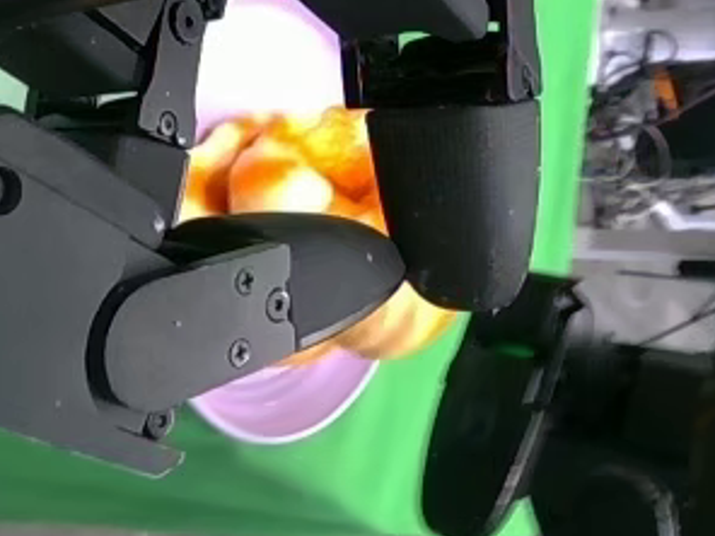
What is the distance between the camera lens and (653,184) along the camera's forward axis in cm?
292.4

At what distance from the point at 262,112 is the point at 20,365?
331mm

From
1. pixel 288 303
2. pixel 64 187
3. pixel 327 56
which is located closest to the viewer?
pixel 64 187

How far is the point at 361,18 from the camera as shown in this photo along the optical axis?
128mm

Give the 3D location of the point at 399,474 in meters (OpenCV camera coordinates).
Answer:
(0.024, 0.115, 0.547)

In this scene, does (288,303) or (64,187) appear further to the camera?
(288,303)

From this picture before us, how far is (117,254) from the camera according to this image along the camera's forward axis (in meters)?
0.102

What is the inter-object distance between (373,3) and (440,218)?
33 millimetres

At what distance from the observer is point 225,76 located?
0.389m

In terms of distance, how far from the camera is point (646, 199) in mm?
2935

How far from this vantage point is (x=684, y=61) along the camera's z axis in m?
2.578

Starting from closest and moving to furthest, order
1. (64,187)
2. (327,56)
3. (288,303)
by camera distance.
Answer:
(64,187) < (288,303) < (327,56)

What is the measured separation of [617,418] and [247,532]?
1.083ft

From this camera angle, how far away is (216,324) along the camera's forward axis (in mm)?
111

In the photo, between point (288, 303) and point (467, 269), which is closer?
point (288, 303)

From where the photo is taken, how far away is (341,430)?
1.623ft

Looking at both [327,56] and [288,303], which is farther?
[327,56]

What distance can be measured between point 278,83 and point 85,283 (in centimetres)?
33.3

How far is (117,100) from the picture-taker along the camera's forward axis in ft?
0.422

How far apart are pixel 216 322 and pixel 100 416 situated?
0.057 feet

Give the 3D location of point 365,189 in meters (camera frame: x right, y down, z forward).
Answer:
(0.004, -0.032, 0.382)

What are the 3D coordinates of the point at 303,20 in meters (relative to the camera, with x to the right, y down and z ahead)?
(-0.025, -0.112, 0.421)
